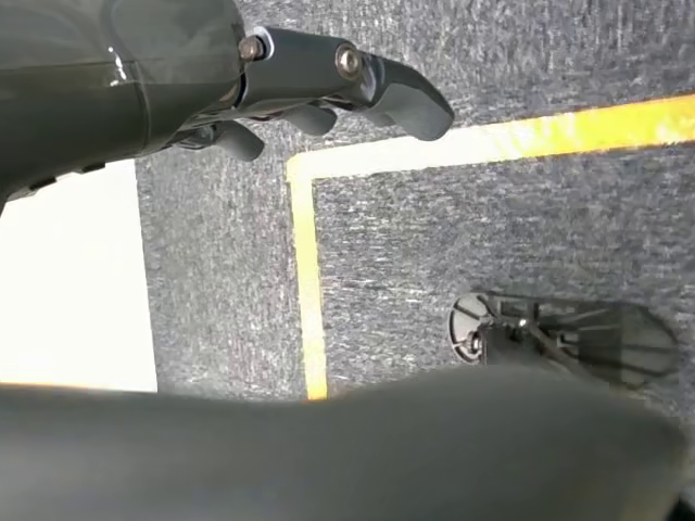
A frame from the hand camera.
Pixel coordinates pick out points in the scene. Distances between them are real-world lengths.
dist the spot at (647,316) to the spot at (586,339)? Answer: ~58 mm.
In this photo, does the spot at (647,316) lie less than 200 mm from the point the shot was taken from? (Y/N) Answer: N.
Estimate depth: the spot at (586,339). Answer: ~502 mm.
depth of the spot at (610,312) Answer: ~490 mm.
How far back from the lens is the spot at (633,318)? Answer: ~480 mm.
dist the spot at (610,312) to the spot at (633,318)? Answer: ~20 mm.
